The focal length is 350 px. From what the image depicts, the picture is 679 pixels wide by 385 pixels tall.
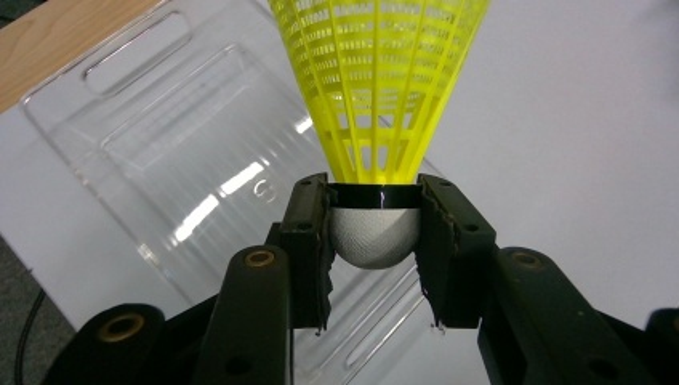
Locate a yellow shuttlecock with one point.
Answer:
(377, 79)

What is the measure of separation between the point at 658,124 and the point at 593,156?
7.8 centimetres

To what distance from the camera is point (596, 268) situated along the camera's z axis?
289 millimetres

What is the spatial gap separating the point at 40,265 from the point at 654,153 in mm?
524

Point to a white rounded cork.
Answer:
[373, 235]

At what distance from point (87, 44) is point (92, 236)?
16.9 centimetres

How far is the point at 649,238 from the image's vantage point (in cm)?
29.9

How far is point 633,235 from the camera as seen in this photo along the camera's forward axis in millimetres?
298

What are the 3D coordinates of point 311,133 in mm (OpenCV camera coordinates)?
(-24, -50, 297)

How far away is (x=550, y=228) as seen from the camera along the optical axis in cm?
29.4

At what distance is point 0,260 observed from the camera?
33.44 inches

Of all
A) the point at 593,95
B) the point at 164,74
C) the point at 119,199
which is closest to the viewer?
the point at 119,199

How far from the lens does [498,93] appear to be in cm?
32.0

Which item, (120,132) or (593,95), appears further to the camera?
(593,95)

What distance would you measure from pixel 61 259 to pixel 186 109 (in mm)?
148

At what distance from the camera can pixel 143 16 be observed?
31.0 centimetres

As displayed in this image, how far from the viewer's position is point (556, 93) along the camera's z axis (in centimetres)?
32.5

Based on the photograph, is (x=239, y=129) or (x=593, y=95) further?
(x=593, y=95)

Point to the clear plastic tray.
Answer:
(175, 161)

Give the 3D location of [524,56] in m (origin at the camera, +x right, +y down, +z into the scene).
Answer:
(0.178, -0.131, 0.332)
